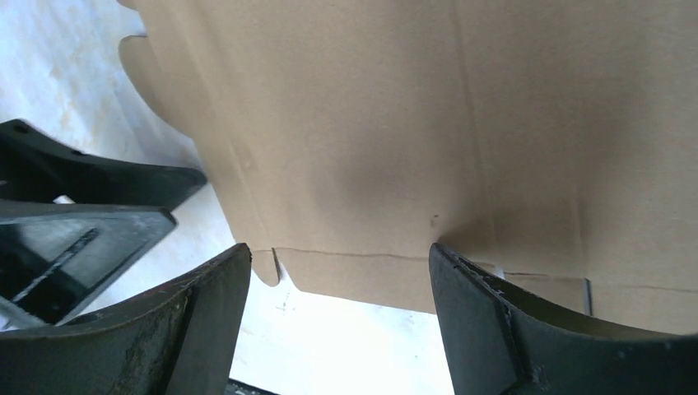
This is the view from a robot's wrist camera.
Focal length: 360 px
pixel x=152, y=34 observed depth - 8 inches
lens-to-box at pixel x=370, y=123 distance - 6 inches
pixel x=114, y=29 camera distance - 9 inches
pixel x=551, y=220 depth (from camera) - 5 inches
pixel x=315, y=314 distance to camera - 9 inches
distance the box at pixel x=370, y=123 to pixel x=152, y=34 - 6 inches
